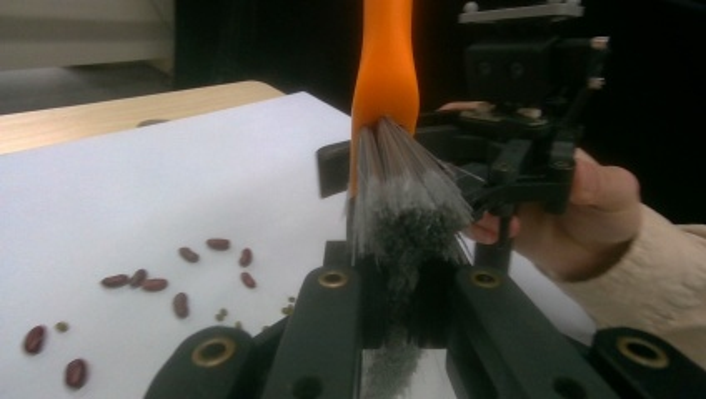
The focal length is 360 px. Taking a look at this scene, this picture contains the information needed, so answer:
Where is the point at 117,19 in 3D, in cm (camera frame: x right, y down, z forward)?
(-83.2, -63.8, 126.3)

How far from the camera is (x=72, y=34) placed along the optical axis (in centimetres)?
119.2

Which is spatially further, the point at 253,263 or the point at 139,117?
the point at 139,117

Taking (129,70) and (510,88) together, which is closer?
(510,88)

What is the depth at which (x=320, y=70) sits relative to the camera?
111.9cm

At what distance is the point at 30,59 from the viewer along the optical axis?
3.760 ft

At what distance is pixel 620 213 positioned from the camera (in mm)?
196

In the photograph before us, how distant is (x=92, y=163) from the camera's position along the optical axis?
1.048 feet

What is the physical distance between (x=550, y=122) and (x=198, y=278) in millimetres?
242

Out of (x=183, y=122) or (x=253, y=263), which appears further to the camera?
(x=183, y=122)

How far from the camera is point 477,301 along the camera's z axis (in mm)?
66

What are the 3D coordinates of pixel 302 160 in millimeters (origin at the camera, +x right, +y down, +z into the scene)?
(-61, -47, 432)

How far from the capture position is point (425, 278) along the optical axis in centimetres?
7.9

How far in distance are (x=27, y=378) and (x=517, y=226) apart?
0.269 meters

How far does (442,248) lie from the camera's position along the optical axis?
77 mm

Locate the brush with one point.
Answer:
(383, 75)

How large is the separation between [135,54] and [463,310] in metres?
1.664

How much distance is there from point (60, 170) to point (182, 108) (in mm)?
205
